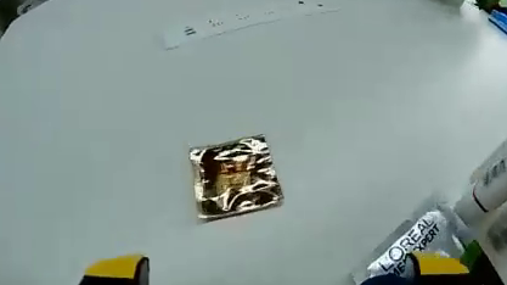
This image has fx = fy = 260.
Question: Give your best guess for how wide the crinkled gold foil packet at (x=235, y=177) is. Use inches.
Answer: 2.5 inches

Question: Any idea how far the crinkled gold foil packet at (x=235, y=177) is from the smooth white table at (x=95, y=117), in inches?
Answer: 6.5 inches

